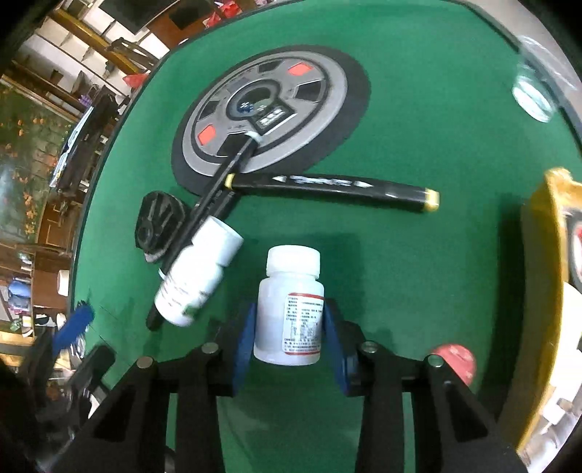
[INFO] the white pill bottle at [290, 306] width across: 3.2 centimeters.
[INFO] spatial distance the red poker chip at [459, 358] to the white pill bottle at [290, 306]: 11.0 centimeters.
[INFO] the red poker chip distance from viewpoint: 9.2 centimeters.
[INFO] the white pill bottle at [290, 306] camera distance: 10.1 centimeters.
